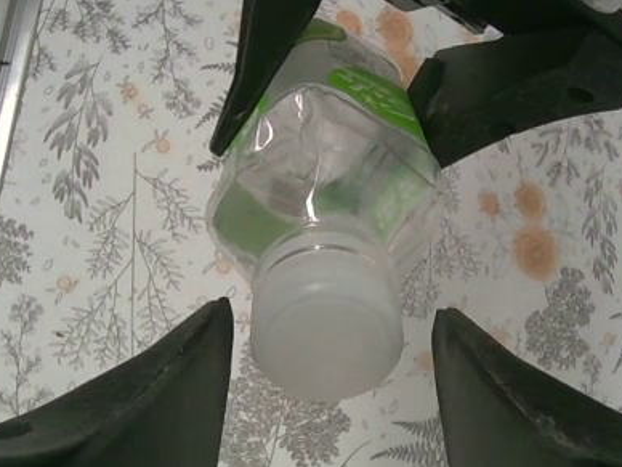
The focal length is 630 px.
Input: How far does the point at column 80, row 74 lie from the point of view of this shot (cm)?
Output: approximately 41.6 centimetres
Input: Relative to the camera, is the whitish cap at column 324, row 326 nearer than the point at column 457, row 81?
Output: yes
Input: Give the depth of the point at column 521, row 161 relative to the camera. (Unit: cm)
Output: approximately 50.2 centimetres
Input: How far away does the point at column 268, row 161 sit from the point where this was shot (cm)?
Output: approximately 15.9 centimetres
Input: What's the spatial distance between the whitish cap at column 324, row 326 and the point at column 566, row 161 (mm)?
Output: approximately 446 millimetres
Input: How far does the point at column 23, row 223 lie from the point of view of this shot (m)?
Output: approximately 0.387 metres
